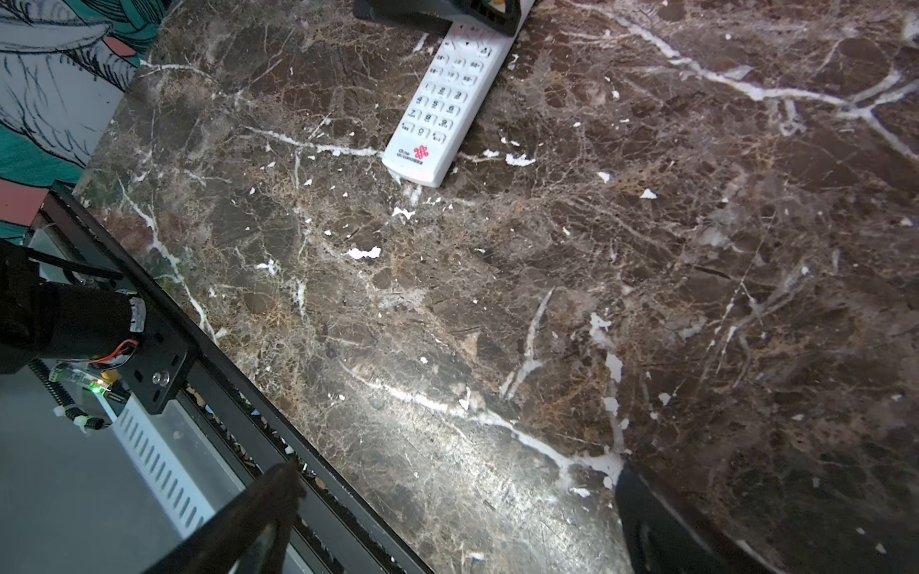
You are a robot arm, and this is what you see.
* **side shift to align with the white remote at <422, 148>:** left: 2 cm
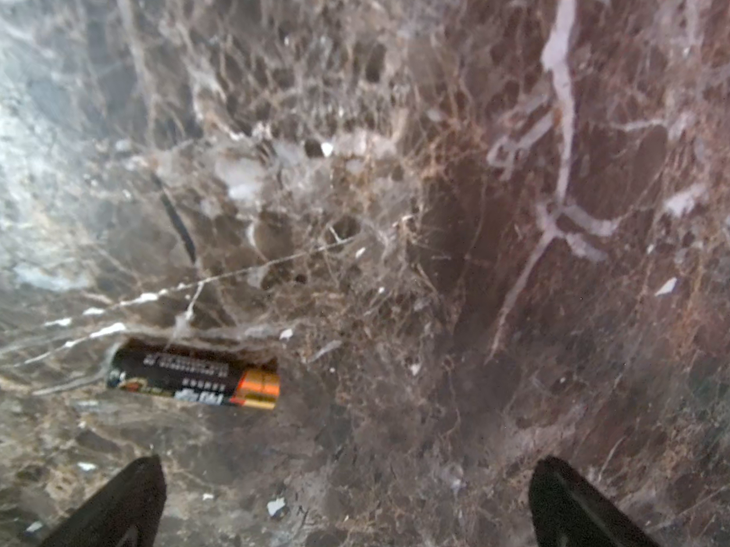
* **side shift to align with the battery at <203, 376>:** left: 4 cm
